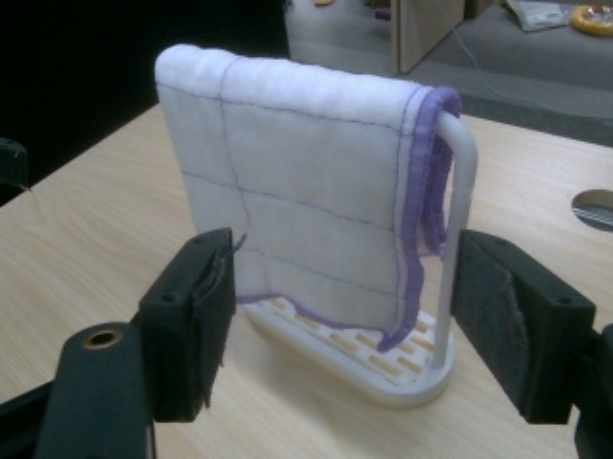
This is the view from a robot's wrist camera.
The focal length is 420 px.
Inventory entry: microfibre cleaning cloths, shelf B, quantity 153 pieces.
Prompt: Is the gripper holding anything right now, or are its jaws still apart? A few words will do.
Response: Jaws apart, around the stand

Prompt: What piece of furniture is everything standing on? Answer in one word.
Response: Table

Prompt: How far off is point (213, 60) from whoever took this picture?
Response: 178 millimeters

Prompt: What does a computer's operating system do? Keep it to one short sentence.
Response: It manages the computer's hardware and lets other programs run.

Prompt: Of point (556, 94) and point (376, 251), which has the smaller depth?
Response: point (376, 251)

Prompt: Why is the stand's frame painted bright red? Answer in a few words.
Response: It isn't red; it's white.

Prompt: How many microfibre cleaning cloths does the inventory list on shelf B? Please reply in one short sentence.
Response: The inventory lists 153 pieces on shelf B.

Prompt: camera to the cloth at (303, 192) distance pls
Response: 180 millimeters

